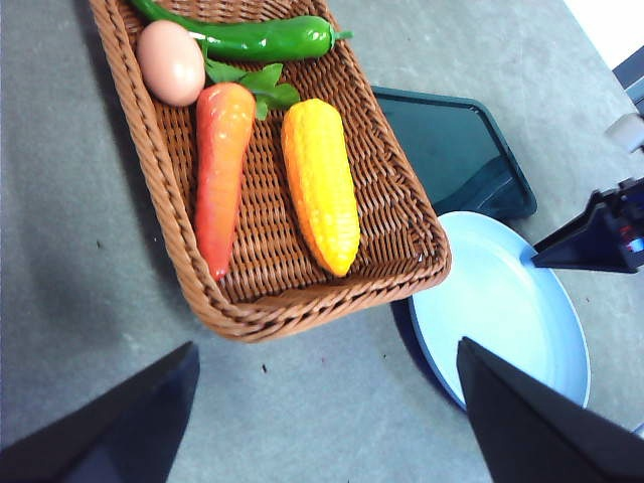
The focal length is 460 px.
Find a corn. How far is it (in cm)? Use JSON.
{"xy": [320, 183], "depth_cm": 31.4}
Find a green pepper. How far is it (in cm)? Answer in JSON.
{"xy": [298, 37], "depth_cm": 36.9}
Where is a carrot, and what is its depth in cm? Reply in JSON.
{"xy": [224, 105], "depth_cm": 30.5}
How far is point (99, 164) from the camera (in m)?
0.300
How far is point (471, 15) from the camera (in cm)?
71.9
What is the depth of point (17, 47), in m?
0.309
